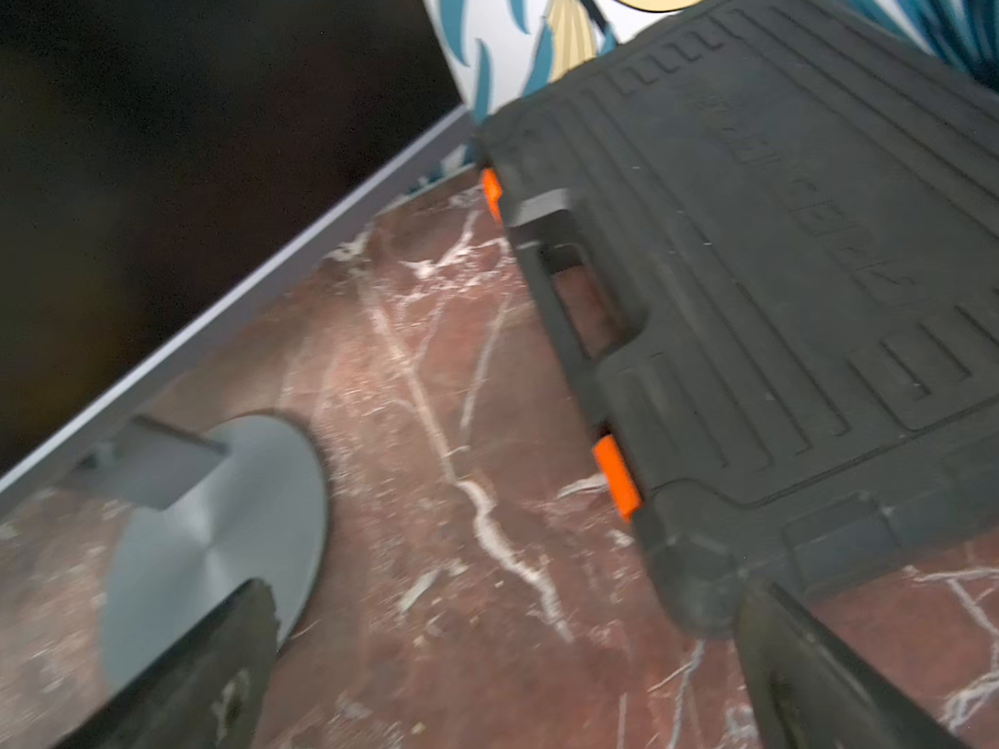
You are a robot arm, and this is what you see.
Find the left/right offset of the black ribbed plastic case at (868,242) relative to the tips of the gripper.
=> 18 cm right
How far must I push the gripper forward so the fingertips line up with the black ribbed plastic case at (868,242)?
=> around 17 cm
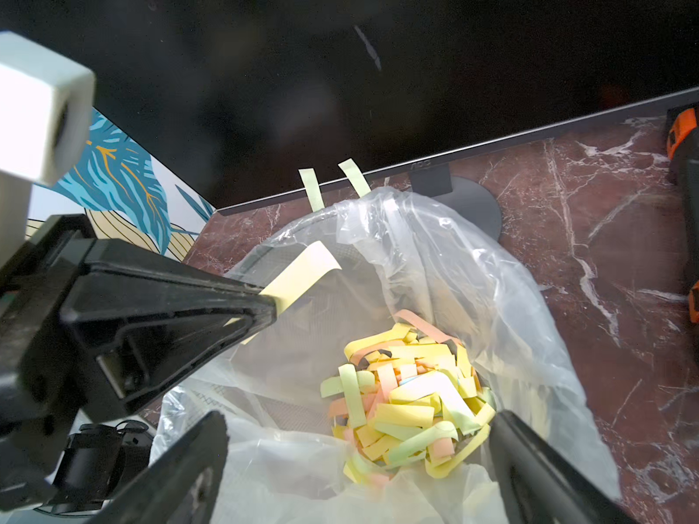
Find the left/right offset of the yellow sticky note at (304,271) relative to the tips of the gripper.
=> 3 cm left
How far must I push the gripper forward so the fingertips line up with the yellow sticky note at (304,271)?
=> around 7 cm
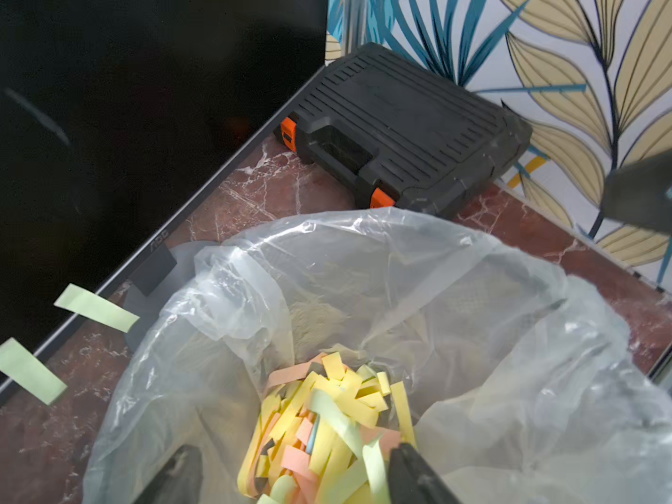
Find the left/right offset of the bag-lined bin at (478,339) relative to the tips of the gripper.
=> 11 cm right
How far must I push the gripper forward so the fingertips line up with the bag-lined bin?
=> around 10 cm
